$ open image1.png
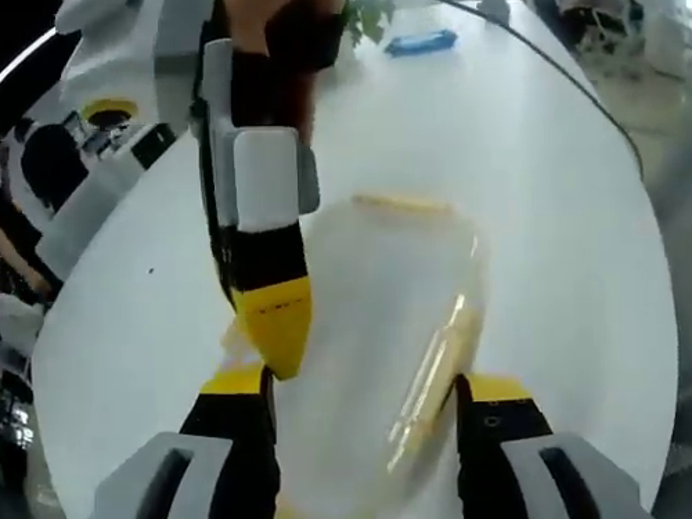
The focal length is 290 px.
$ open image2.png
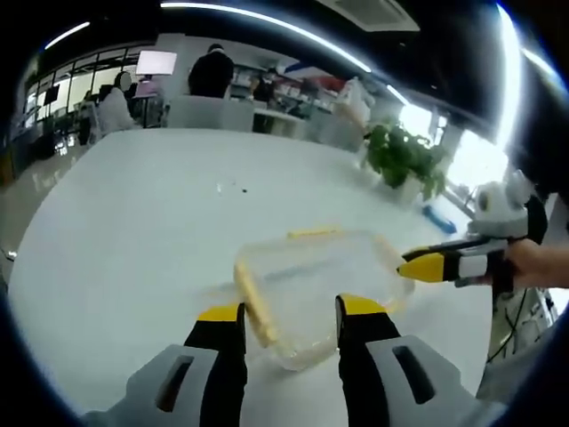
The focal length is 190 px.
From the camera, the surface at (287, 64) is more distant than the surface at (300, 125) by 663 mm.
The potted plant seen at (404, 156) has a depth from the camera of 520 mm.
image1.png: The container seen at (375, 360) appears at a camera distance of 196 mm.
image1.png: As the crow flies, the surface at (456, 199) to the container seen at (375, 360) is 162 mm.
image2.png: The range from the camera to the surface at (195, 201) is 315 mm.
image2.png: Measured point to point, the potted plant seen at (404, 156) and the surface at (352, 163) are 437 mm apart.
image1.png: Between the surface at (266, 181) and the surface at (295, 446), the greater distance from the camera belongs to the surface at (295, 446).
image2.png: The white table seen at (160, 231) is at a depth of 229 mm.
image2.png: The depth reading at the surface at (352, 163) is 947 mm.
